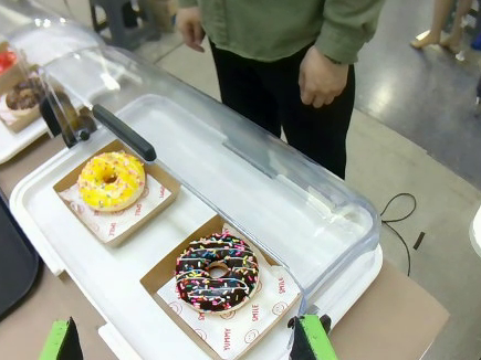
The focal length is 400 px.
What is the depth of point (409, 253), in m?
1.338
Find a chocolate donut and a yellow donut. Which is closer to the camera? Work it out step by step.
Chocolate donut: at (222, 252), depth ≈ 43.2 cm
Yellow donut: at (112, 180), depth ≈ 53.3 cm
Comparison: 43.2 < 53.3
Answer: chocolate donut
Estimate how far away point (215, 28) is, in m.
0.742
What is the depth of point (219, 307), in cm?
40.7
